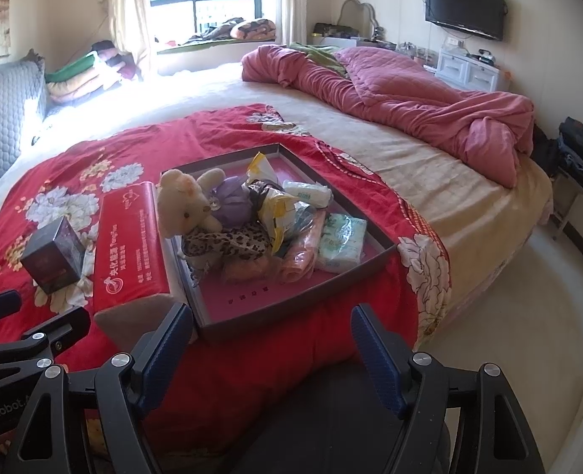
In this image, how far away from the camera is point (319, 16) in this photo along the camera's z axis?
8.010ft

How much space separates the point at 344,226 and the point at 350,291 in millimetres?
77

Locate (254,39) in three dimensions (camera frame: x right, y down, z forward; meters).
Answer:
(-0.388, -2.341, 2.406)

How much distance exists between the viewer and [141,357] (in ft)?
0.234

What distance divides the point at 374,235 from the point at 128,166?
522 mm

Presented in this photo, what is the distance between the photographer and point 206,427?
19.2cm

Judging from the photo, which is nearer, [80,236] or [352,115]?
[80,236]

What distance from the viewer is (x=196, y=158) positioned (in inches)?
19.20

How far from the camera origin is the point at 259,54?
0.981m

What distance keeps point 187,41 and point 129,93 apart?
1995 mm

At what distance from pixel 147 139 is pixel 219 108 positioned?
0.921 feet

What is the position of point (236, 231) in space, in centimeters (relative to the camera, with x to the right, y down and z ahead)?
(-5.5, -0.6, 25.8)

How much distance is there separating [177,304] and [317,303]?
181 millimetres

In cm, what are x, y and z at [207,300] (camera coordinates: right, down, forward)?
(-8.7, 6.7, 25.6)

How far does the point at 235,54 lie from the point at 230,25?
1.562ft

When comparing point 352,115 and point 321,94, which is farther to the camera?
point 321,94

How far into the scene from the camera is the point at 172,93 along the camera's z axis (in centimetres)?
101.3

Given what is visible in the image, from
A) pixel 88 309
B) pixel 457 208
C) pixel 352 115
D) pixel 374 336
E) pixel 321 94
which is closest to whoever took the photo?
pixel 374 336

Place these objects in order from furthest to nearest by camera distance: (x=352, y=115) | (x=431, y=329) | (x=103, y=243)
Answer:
(x=352, y=115) > (x=431, y=329) > (x=103, y=243)

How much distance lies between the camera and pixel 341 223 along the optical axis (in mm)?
310

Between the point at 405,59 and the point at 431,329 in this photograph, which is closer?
the point at 431,329

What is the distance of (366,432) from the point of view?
154 millimetres

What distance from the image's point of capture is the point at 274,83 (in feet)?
3.493
